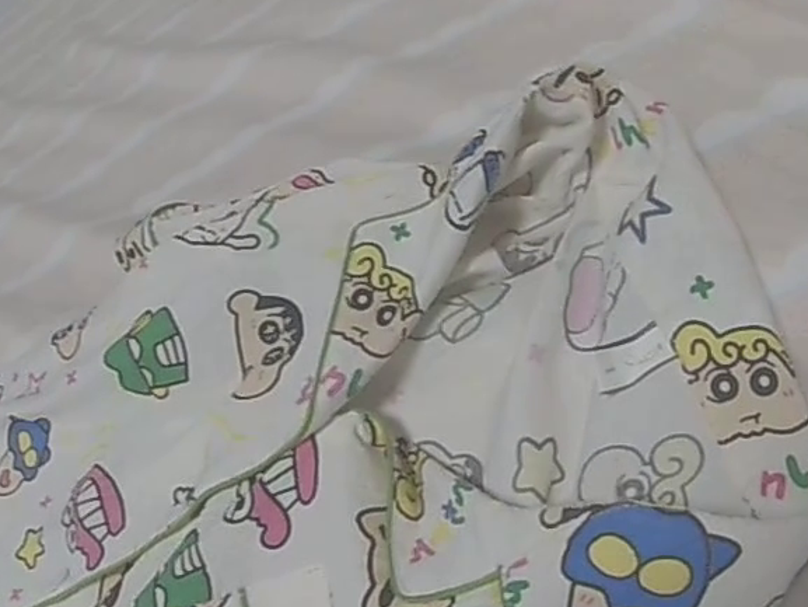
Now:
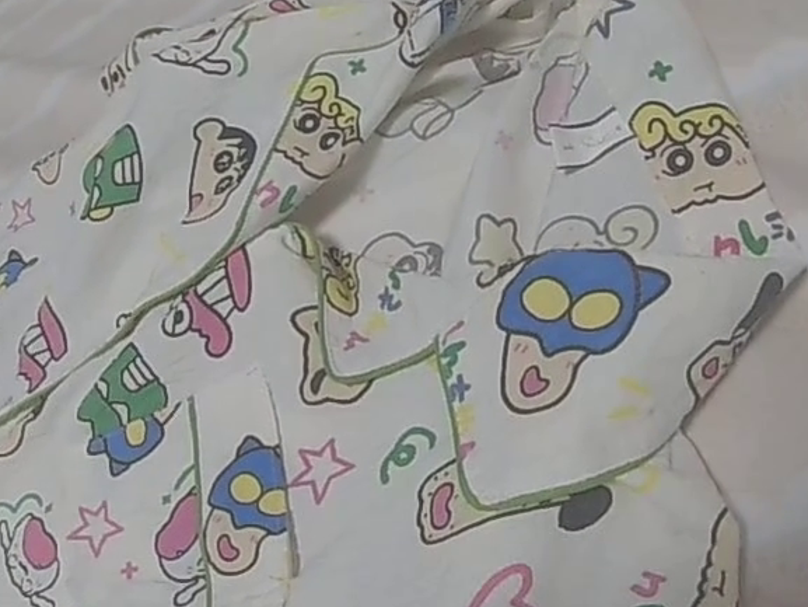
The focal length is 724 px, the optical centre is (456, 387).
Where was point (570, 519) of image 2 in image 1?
out of view
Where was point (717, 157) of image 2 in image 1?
[763, 386]
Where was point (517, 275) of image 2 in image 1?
[583, 525]
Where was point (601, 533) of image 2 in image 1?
out of view
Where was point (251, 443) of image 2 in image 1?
out of view
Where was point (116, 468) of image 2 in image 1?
out of view
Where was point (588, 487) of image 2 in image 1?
out of view
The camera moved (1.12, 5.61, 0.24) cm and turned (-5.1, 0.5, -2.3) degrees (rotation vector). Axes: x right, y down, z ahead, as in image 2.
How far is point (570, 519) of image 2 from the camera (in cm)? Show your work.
In image 1: out of view, so can't triangulate
Estimated depth ≈ 19.5 cm
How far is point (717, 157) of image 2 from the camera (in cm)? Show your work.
In image 1: (763, 386)
Lens distortion: too large to triangulate
Estimated depth ≈ 21.2 cm
